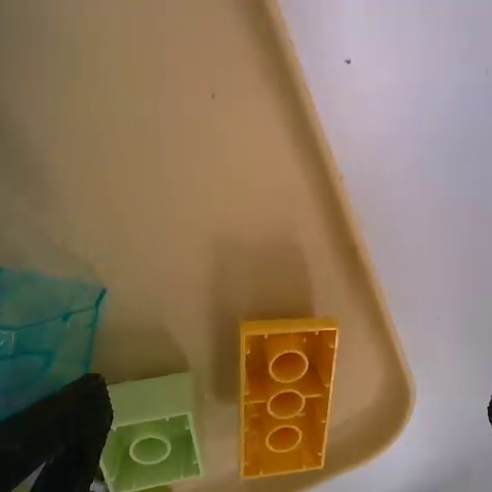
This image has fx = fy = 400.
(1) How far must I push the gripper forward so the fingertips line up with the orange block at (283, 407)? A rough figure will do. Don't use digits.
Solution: one inch
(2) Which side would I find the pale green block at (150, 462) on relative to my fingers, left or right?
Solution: left
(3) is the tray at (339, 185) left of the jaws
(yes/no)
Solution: no
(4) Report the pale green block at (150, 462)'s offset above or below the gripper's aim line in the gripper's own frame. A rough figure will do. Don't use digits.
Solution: down by two inches
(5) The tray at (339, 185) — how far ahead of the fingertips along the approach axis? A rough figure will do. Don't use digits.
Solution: two inches
